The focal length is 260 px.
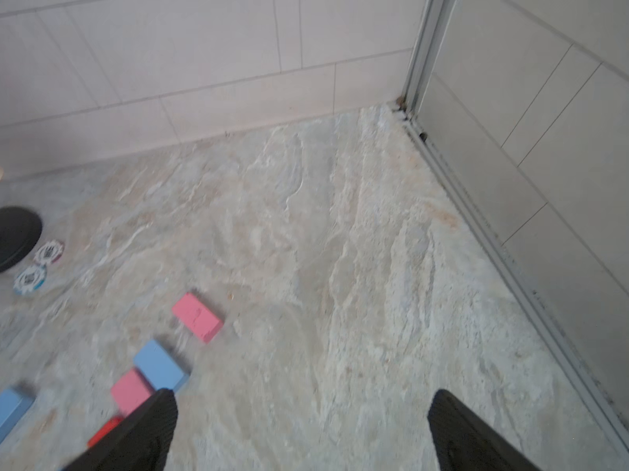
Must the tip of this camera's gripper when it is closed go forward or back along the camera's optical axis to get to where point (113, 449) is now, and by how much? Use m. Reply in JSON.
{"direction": "back", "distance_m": 0.032}

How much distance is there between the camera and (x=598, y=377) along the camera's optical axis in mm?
303

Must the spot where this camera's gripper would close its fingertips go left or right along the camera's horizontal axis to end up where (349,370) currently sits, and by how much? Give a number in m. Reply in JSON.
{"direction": "right", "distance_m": 0.042}

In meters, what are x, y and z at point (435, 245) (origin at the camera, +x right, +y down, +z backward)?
(0.163, 0.013, -0.369)

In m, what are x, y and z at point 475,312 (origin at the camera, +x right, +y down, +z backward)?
(0.190, 0.086, -0.320)

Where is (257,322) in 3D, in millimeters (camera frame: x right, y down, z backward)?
(-70, 99, -313)

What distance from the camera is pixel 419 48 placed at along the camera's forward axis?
48.4 cm

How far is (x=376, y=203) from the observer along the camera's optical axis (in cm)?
40.5

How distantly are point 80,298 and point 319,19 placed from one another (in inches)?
19.98

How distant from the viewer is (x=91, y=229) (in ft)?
1.270

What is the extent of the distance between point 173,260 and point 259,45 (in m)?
0.333

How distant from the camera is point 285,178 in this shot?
1.425 feet

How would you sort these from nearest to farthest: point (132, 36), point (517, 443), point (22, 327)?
point (517, 443)
point (22, 327)
point (132, 36)

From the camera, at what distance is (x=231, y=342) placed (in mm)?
301

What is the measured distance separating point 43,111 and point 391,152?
542mm

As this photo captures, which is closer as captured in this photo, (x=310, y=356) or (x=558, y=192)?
(x=310, y=356)

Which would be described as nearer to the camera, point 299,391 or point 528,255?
point 299,391

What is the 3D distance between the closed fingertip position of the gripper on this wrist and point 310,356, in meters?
0.214

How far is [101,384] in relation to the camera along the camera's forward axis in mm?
278

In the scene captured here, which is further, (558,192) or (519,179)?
(519,179)

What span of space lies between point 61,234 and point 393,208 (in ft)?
1.654

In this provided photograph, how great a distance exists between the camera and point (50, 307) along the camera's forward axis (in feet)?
1.062

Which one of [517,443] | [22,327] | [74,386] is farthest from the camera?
[22,327]

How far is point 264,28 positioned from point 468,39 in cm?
29.7

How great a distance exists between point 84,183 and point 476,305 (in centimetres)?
62.1

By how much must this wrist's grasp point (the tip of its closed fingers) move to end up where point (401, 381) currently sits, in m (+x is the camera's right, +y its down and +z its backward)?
(0.097, 0.091, -0.188)

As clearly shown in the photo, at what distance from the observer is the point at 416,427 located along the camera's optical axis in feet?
0.852
